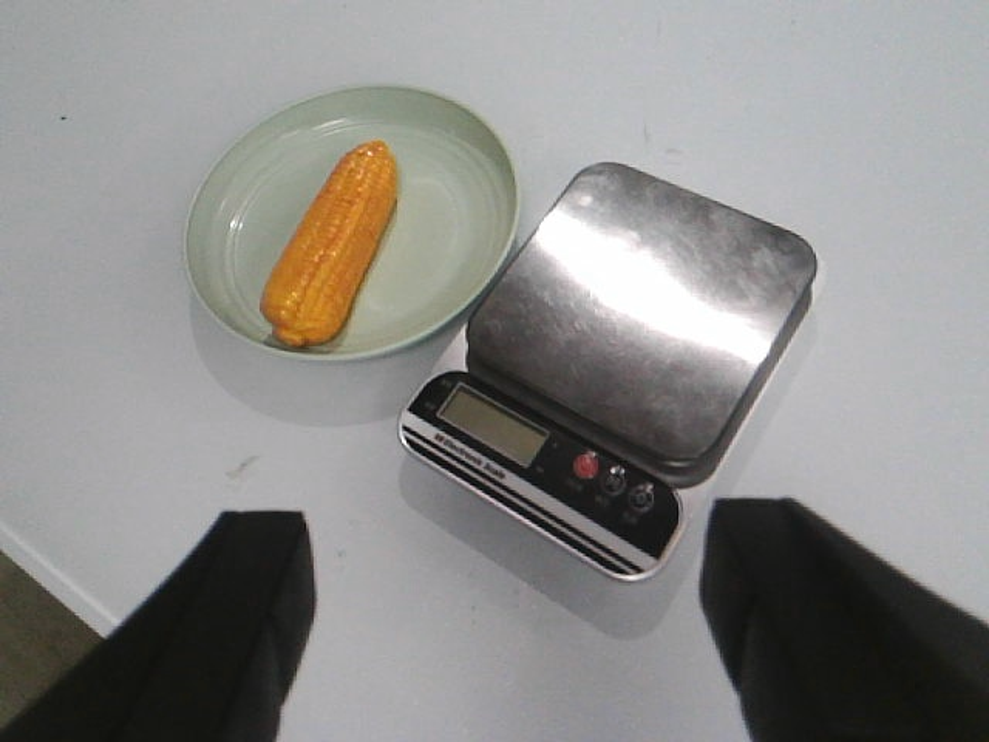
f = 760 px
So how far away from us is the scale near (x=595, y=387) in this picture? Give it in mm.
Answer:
It's roughly 362 millimetres from the lens.
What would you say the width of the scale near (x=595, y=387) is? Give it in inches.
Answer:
Best guess: 5.5 inches.
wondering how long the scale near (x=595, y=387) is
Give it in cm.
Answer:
Roughly 19.5 centimetres.
